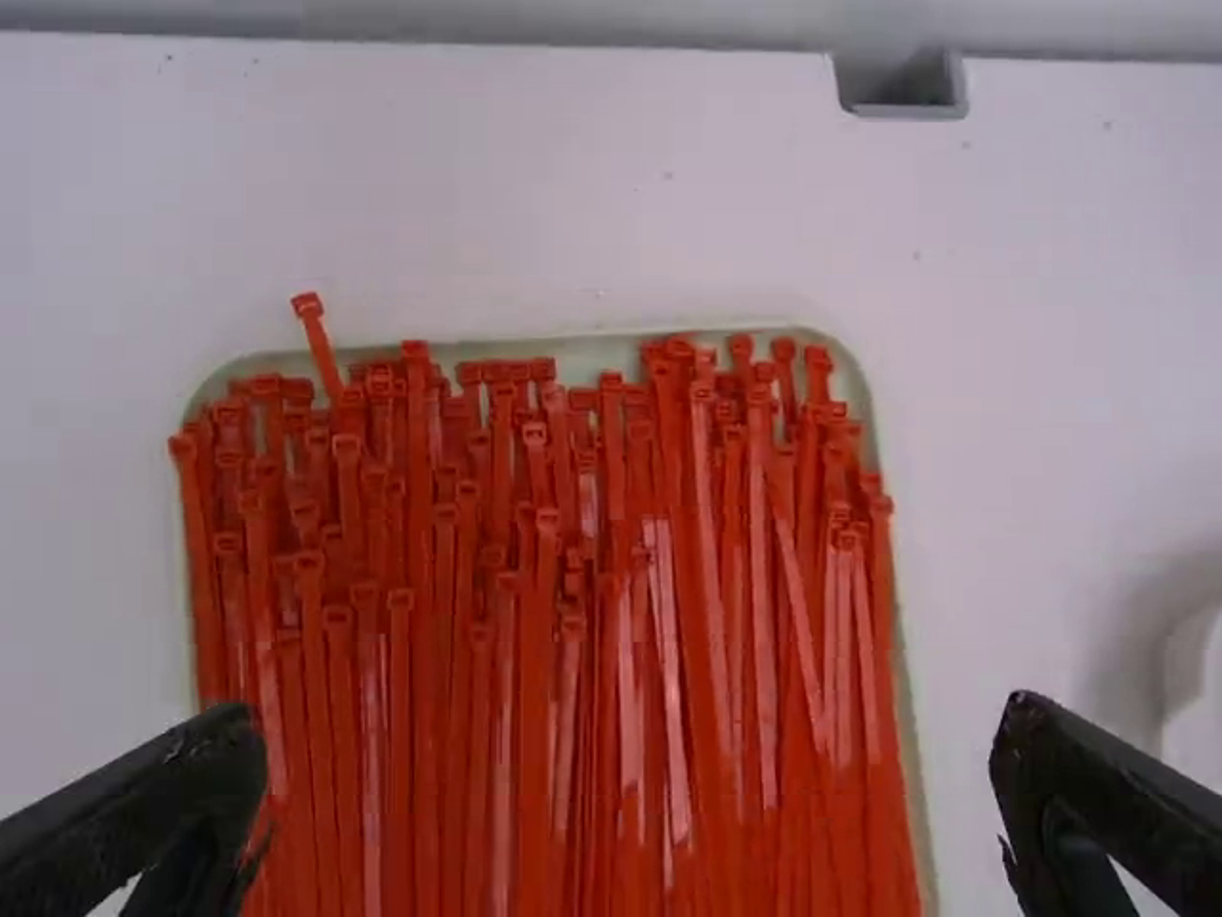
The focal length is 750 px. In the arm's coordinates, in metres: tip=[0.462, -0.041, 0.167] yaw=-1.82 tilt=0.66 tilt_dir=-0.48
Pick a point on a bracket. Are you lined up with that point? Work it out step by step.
Bracket: at (896, 81)
Going straight down, the gripper lands at: (544, 653)
Offset right in the image ≈ 0.170 m
Offset up in the image ≈ 0.270 m
Image right, in the arm's axes = (cos(yaw), sin(yaw)) = (cos(-1.82), sin(-1.82)) = (-0.247, -0.969)
Image up, in the arm's axes = (-sin(yaw), cos(yaw)) = (0.969, -0.247)
Move = offset right × image right + offset up × image up = 0.170 × (-0.247, -0.969) + 0.270 × (0.969, -0.247) = (0.220, -0.231) m
Goal = tip + move = (0.462, -0.041) + (0.220, -0.231) = (0.682, -0.272) m
Distance to move = √(0.220² + (-0.231)²) = 0.319 m
Lined up (within 0.02 m)? 0.319 ≥ 0.02, so no
